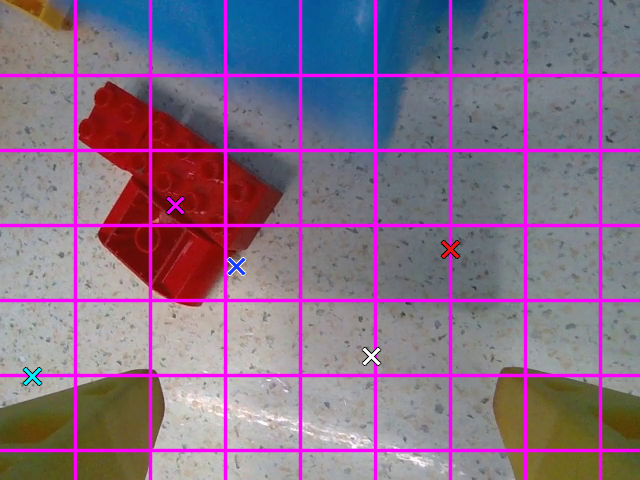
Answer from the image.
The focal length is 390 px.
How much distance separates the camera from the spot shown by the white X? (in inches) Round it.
6
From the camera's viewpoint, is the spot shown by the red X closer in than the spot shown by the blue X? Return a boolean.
True
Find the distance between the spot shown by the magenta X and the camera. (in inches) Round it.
7
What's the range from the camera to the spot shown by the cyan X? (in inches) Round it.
8
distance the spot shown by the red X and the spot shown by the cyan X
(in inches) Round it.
9
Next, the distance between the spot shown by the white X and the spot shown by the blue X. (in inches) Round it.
3
